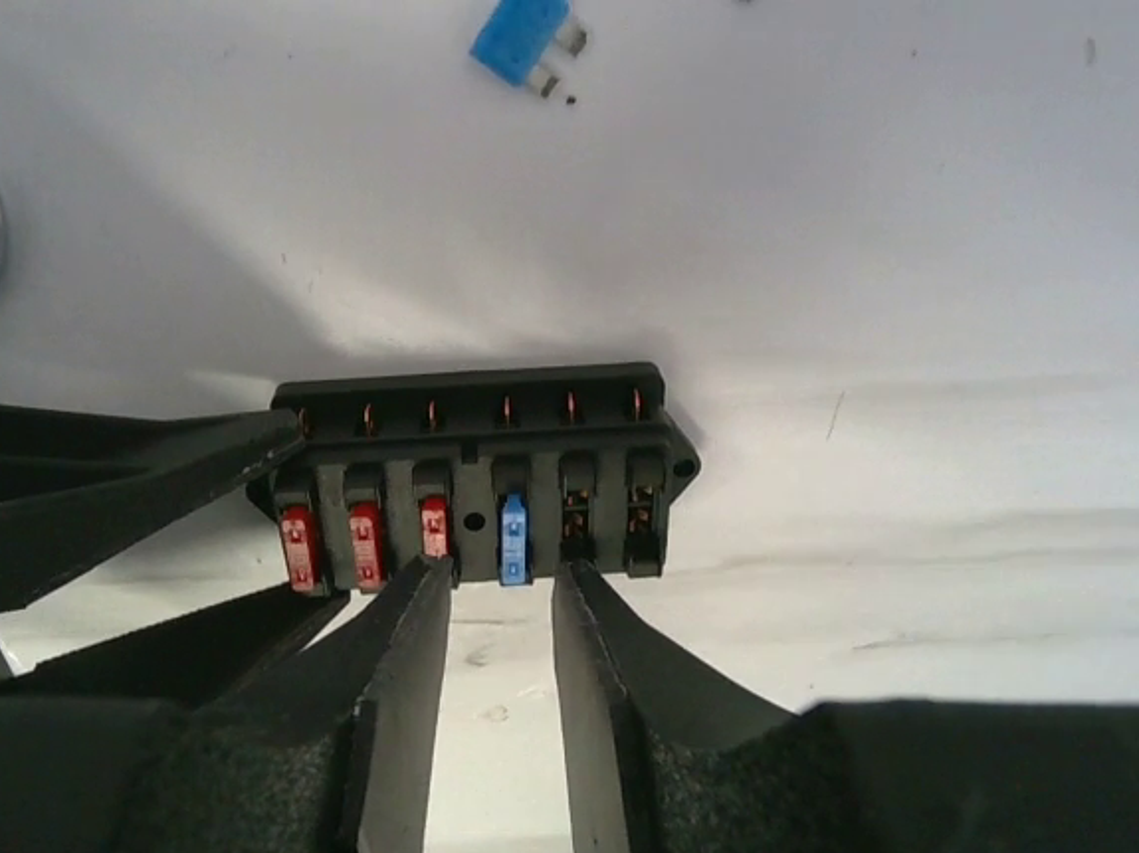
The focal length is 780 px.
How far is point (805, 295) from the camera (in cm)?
18.5
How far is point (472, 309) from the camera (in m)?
0.183
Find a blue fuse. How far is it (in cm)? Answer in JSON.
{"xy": [516, 574], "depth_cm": 17.8}
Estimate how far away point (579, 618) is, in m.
0.109
